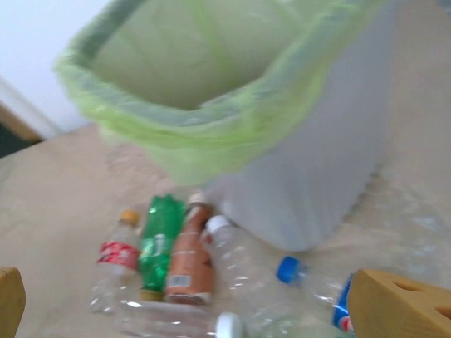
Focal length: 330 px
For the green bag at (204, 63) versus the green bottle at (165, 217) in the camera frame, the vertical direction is up.
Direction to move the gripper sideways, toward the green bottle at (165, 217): left.
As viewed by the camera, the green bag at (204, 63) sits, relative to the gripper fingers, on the right.
